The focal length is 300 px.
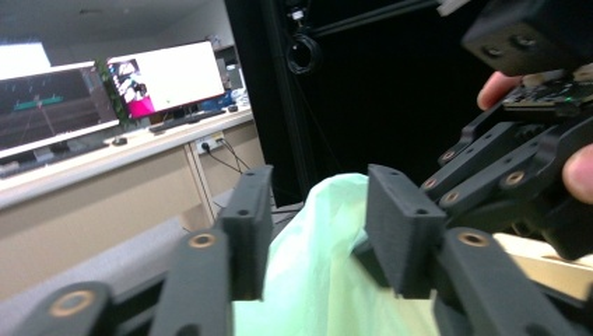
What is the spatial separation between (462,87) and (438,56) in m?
0.14

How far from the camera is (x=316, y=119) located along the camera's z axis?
5.059 ft

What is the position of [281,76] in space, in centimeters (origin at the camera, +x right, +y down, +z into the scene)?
(-6.8, -44.2, 145.8)

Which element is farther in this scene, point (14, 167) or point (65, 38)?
point (65, 38)

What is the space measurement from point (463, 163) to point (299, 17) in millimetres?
1371

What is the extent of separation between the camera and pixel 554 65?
5.74 inches

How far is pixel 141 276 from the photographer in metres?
1.75

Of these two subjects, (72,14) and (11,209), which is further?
(72,14)

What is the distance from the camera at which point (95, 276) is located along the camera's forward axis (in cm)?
184.4

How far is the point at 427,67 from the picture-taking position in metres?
1.12

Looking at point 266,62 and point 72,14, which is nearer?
point 266,62

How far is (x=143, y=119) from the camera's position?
1774mm

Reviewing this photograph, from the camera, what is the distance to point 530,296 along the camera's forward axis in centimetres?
5.2

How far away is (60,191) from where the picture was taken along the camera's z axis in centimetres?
125.3

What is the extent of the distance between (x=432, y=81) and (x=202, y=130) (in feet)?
3.68

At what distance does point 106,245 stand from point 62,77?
897 millimetres

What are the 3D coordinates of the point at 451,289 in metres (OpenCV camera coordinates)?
(0.033, 0.026, 0.065)
